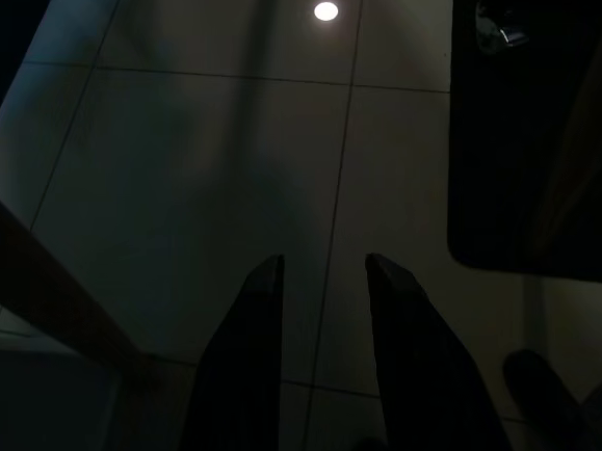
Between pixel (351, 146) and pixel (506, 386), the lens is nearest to pixel (506, 386).
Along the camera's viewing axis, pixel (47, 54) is 91.6 cm out.
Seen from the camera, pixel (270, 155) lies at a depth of 81.0 cm.
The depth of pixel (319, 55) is 86.3 cm.
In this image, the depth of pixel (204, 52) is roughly 88.3 cm.
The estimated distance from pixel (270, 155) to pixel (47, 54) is 57.7 cm.
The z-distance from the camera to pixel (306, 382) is 68.1 cm.
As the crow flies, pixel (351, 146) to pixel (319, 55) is 21.7 cm.
